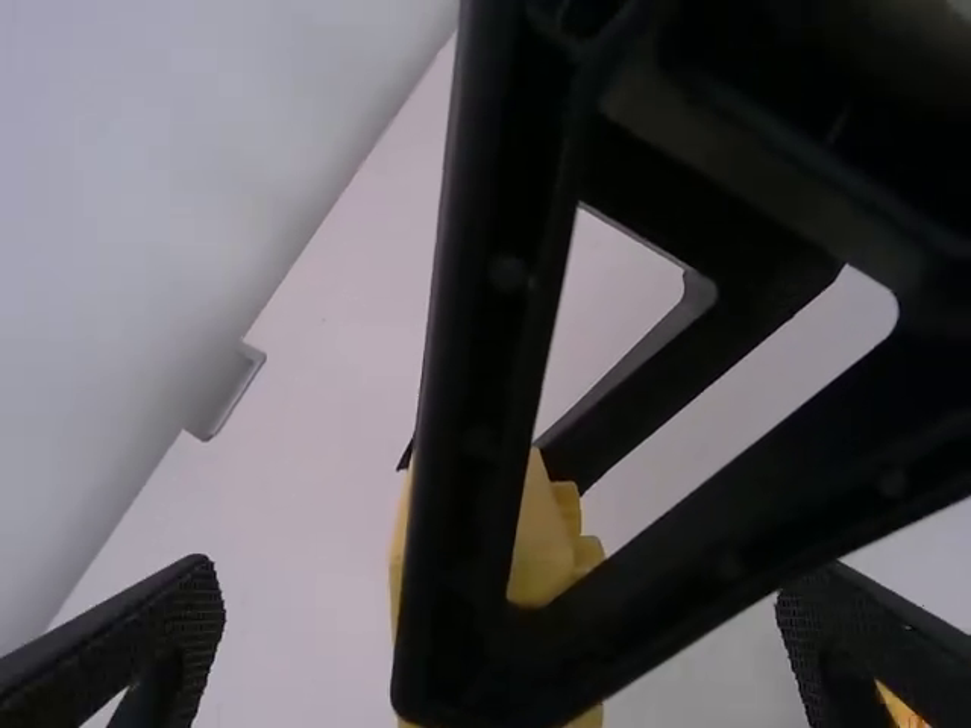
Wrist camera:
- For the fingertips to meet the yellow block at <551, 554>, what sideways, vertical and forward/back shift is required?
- 1 centimetre to the right, then 3 centimetres up, then 2 centimetres back
